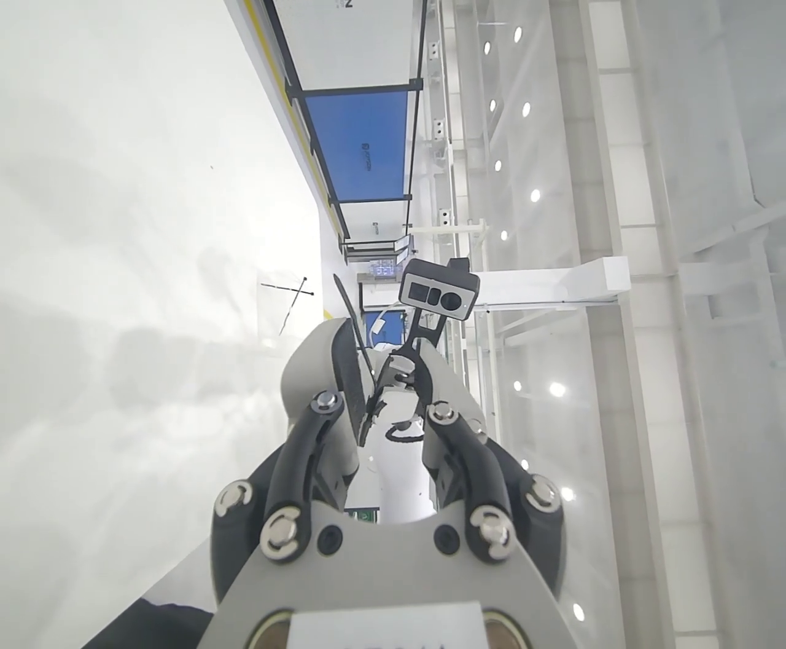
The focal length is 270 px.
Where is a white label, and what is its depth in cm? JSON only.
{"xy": [435, 625], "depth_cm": 4.6}
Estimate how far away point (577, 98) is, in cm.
351.8
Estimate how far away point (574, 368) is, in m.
3.615
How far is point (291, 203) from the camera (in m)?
0.516
